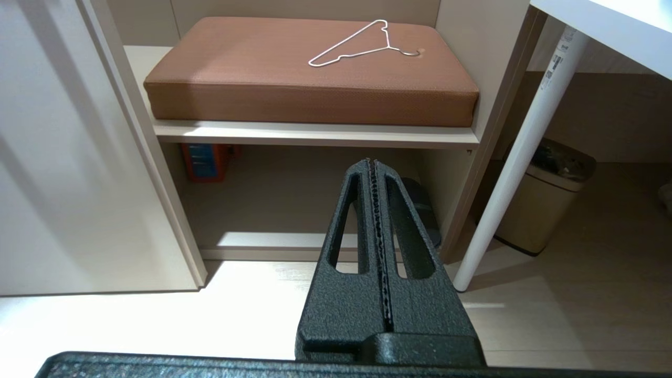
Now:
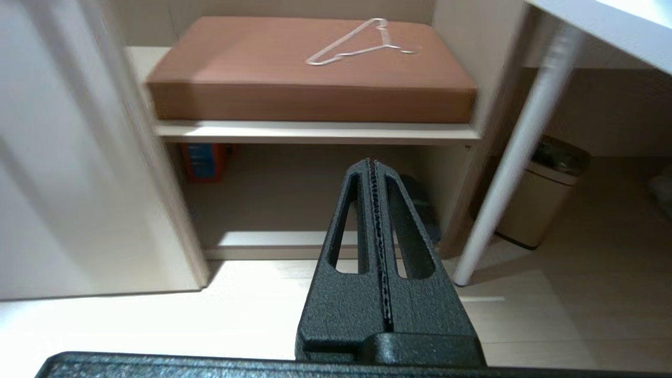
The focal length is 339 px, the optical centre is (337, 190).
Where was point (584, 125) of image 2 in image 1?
[591, 130]
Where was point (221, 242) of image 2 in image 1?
[220, 243]
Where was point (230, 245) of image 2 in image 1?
[228, 245]
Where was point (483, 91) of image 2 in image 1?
[485, 95]
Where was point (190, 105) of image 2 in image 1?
[188, 106]
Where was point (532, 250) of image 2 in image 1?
[534, 257]
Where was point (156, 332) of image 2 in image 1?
[152, 332]
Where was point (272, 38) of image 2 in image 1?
[274, 39]
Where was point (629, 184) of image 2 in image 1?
[635, 190]
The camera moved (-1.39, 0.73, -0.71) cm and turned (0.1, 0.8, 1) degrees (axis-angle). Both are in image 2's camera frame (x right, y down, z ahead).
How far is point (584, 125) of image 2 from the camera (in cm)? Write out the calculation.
In image 1: (591, 130)
Lens distortion: small
Without the rotation = (591, 130) rotated by (-0.1, -0.8, -1) degrees = (583, 127)
Disparity in y = 127 − 125 = 2 px, too small to triangulate
Depth ≈ 135.7 cm
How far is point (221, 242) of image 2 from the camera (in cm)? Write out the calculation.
In image 1: (220, 243)
Lens distortion: small
Without the rotation = (220, 243) rotated by (-0.1, -0.8, -1) degrees = (216, 246)
Disparity in x = 216 − 221 = -5 px, too small to triangulate
Depth ≈ 96.2 cm
